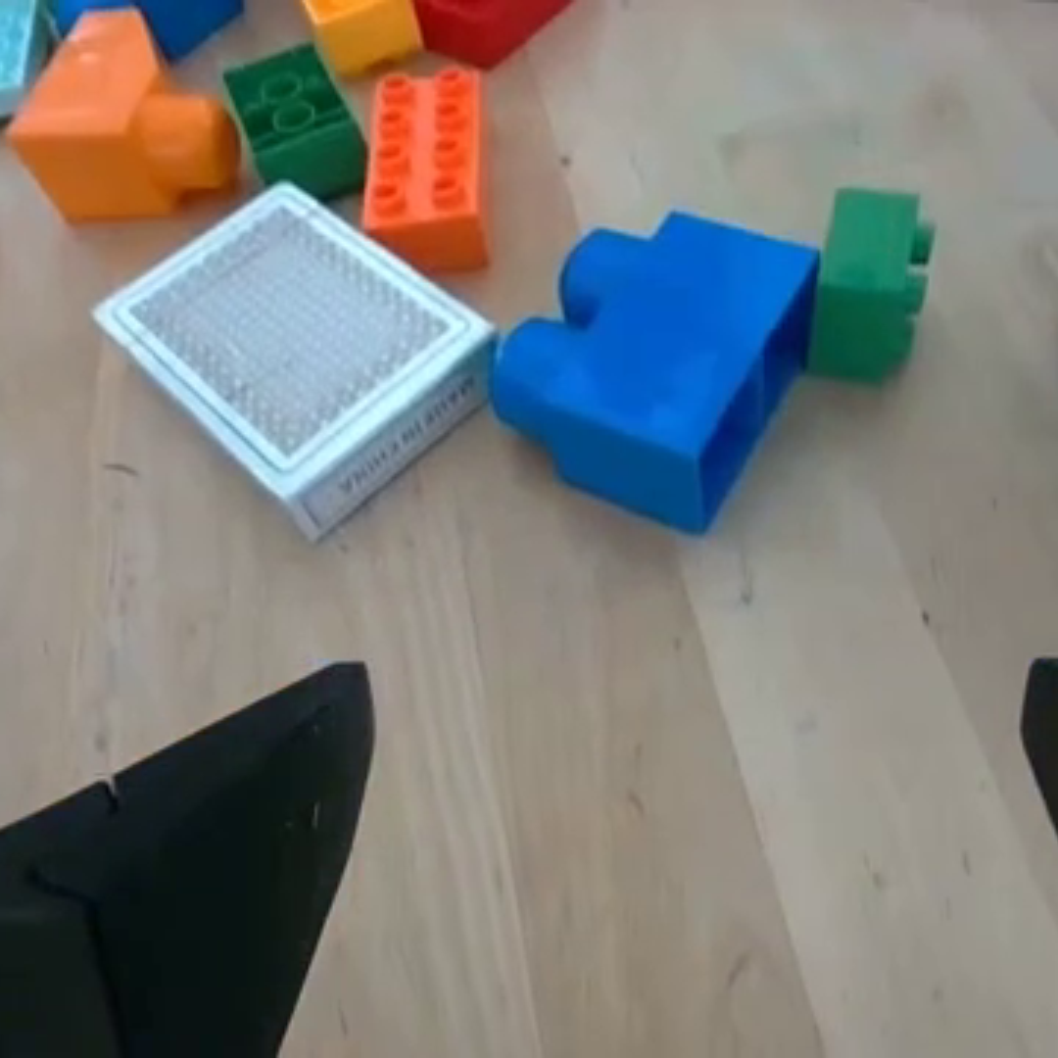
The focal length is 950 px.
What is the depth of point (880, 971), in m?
0.167
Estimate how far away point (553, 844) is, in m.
0.184
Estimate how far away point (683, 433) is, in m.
0.192
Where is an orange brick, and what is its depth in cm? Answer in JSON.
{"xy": [424, 151], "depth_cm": 26.6}
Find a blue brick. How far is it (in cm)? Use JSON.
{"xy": [653, 371], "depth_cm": 20.1}
